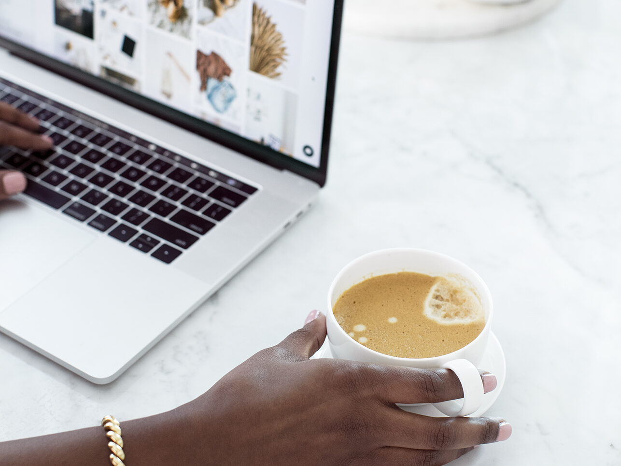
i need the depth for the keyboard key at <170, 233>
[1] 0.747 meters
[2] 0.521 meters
1
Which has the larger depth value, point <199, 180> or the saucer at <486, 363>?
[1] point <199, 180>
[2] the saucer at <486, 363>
1
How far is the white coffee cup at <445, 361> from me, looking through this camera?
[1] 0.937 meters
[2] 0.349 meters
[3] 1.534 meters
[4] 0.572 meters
4
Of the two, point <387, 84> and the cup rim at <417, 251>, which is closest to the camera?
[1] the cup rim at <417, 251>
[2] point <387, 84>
1
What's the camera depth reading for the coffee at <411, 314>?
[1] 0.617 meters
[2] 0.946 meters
1
